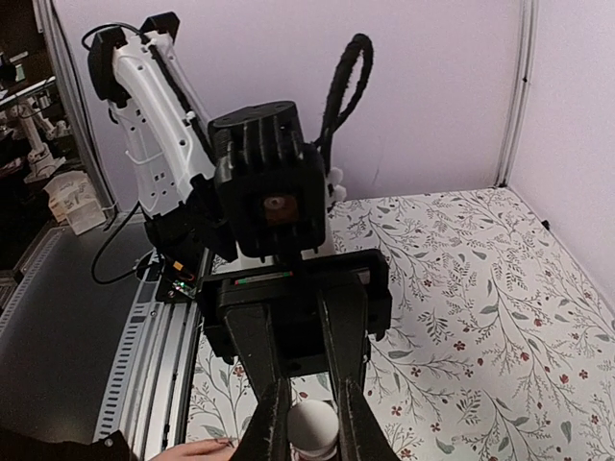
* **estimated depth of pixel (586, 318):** 40 cm
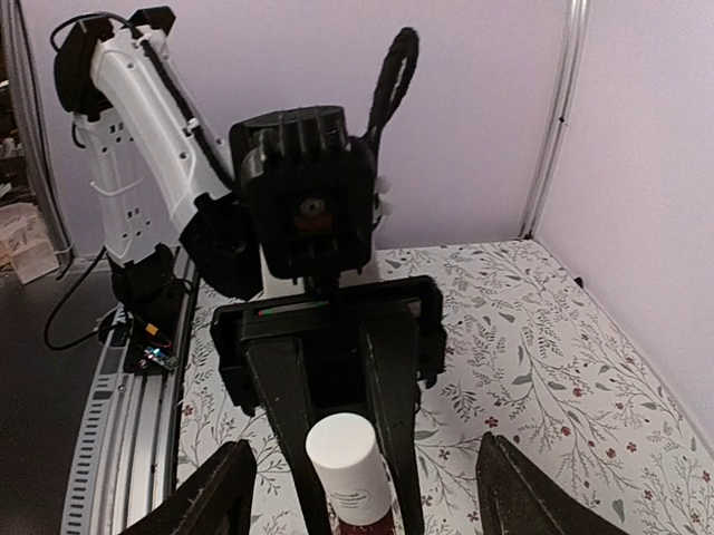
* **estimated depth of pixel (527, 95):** 66 cm
